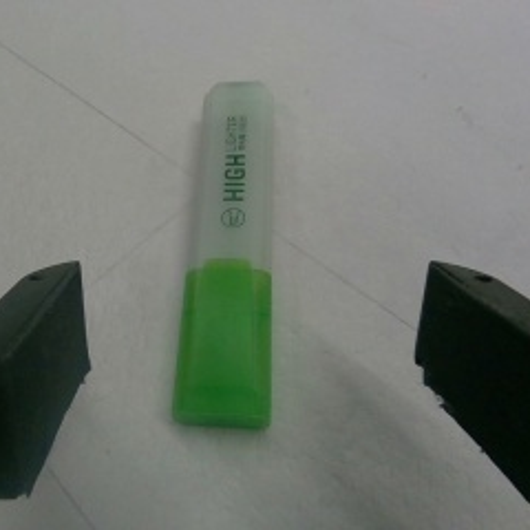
Q: Locate the green highlighter with one point.
A: (x=226, y=259)
